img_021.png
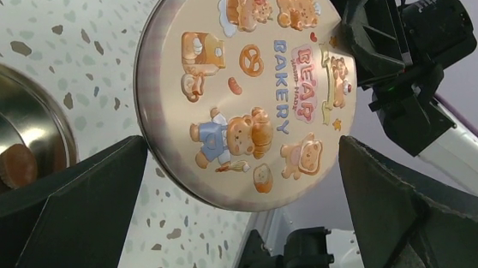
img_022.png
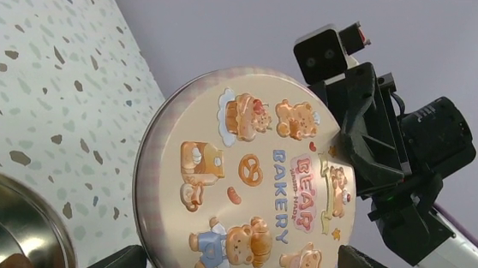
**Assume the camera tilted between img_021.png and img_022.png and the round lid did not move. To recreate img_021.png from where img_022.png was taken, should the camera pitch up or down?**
down

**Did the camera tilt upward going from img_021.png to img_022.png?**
yes

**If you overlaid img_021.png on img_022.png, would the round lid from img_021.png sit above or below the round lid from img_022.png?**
above

